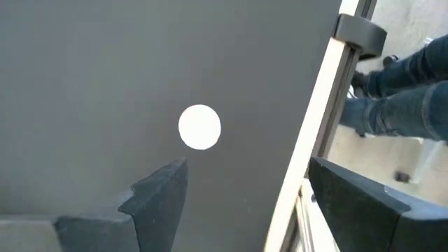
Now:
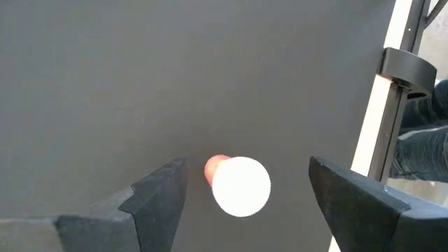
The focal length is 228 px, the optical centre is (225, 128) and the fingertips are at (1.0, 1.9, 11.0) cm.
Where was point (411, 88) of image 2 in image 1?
[362, 50]
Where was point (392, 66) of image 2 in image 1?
[345, 31]
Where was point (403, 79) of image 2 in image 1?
[355, 43]
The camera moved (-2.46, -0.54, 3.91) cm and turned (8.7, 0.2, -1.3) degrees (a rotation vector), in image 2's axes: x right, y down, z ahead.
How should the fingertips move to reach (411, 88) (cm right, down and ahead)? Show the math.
In image 1: (362, 50)
Lens distortion: small
Corrected for the turn = (362, 50) rotated by (-8.7, -0.2, 1.3) degrees = (357, 90)
Parallax in x = 357 - 411 = -54 px
Pixels from centre = 357 - 225 = 132 px
Depth = (focal length · move right - pixels from centre · move ahead) / parallax = (228 · (-2.46) - 132 · 3.91) / (-54) = (-560.88 - 516.12) / (-54) = -1077 / (-54) = 19.9 cm
Right of the camera ≈ 16.5 cm
Down from the camera ≈ -3.6 cm
Offset = (right, down, depth) - fingertips = (16.5, -3.6, 19.9) - (1.0, 1.9, 11.0) = (15.5, -5.5, 8.9) cm
Is that point where the fingertips would close? no
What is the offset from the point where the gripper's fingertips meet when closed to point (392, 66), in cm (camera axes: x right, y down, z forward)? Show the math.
In image 1: (345, 31)
Lens distortion: small
Corrected for the turn = (345, 31) rotated by (-8.7, -0.2, 1.3) degrees = (340, 72)
Parallax in x = 340 - 392 = -52 px
Pixels from centre = 340 - 225 = 115 px
Depth = (focal length · move right - pixels from centre · move ahead) / parallax = (228 · (-2.46) - 115 · 3.91) / (-52) = (-560.88 - 449.65) / (-52) = -1010.53 / (-52) = 19.4 cm
Right of the camera ≈ 14.4 cm
Down from the camera ≈ -5.4 cm
Offset = (right, down, depth) - fingertips = (14.4, -5.4, 19.4) - (1.0, 1.9, 11.0) = (13.4, -7.3, 8.4) cm
Is that point where the fingertips would close? no
